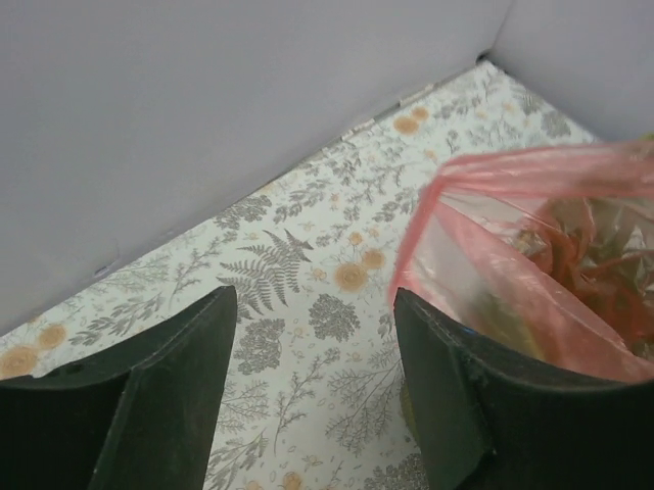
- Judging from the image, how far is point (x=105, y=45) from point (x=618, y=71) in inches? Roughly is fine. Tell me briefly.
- 29 inches or so.
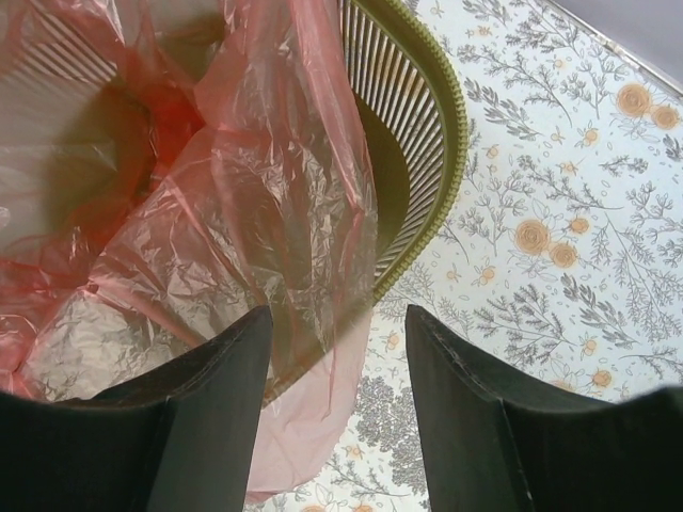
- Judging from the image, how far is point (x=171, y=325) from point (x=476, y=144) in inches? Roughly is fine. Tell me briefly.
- 16 inches or so.
